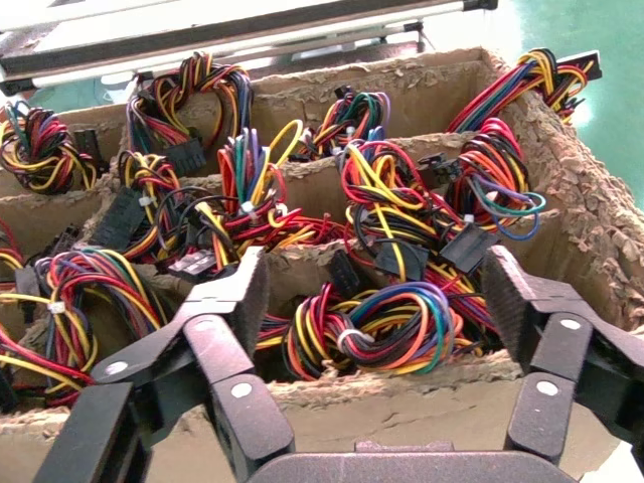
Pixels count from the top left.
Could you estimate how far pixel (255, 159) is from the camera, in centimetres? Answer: Along the camera's viewing axis, pixel (255, 159) is 20.8 cm out.
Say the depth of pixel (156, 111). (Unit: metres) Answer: Relative to the camera, pixel (156, 111) sits at a depth of 0.339 m.
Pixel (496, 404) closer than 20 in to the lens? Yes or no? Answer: Yes
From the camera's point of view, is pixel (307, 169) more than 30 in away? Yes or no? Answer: No
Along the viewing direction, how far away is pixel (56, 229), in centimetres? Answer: Pixel (56, 229) sits 32.3 cm from the camera.
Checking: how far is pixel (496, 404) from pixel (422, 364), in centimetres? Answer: The distance from pixel (496, 404) to pixel (422, 364) is 3.6 cm.
